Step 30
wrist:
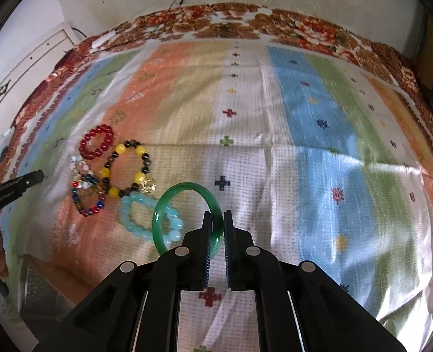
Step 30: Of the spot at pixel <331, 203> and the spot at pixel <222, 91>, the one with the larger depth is the spot at pixel <222, 91>.
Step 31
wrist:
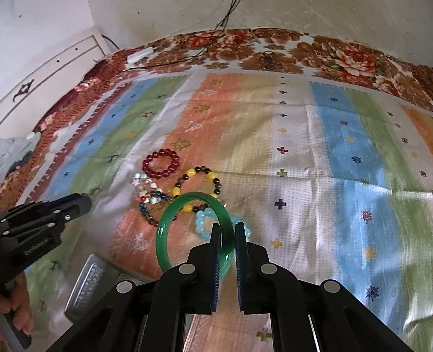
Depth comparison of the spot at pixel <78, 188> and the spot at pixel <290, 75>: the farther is the spot at pixel <290, 75>.
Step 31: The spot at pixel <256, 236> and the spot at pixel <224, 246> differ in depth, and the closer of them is the spot at pixel <224, 246>.
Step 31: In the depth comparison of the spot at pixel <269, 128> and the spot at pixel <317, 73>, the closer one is the spot at pixel <269, 128>.
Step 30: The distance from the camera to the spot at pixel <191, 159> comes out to 8 in.
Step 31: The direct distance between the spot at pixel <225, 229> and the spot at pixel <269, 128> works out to 12 in.
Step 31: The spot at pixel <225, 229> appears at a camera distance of 5 in.
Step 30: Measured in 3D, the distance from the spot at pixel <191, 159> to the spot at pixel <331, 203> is 7 in.
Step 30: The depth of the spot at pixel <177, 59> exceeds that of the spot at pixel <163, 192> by 6 in.
